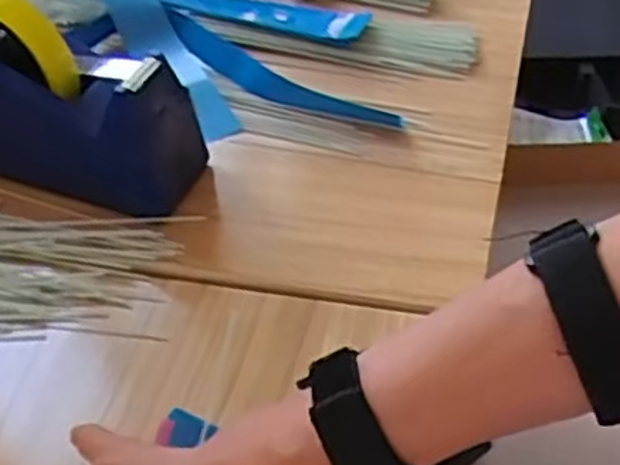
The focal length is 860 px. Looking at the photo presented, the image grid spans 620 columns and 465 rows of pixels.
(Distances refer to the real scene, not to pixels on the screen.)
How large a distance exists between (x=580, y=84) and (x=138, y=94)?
983 mm

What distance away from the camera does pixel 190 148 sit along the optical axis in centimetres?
59.6

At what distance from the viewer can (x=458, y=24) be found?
0.702 meters

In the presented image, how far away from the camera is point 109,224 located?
22.69 inches

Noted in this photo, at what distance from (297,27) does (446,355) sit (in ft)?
1.511

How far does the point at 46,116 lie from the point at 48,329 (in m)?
0.133

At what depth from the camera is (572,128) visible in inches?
54.83

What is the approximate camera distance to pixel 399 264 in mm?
543

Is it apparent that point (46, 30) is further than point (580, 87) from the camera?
No

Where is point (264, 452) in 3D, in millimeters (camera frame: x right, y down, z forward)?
(-17, 83, 322)

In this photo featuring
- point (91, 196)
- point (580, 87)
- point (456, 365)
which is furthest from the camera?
point (580, 87)

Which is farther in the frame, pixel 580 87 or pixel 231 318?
pixel 580 87

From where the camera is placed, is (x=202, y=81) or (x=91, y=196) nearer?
(x=91, y=196)

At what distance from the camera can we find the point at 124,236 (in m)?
0.570

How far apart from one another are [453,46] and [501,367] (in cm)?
43.7

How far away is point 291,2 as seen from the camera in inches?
29.14

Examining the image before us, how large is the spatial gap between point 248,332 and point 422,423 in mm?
236

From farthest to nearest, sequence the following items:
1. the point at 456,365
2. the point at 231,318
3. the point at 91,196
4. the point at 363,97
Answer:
the point at 363,97 → the point at 91,196 → the point at 231,318 → the point at 456,365

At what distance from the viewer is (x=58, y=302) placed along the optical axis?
549 millimetres

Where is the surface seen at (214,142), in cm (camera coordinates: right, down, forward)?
(-6.7, -6.4, 63.6)

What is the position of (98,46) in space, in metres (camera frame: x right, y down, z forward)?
(-0.168, -0.148, 0.723)

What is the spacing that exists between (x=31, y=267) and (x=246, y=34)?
257 millimetres

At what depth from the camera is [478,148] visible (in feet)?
2.000
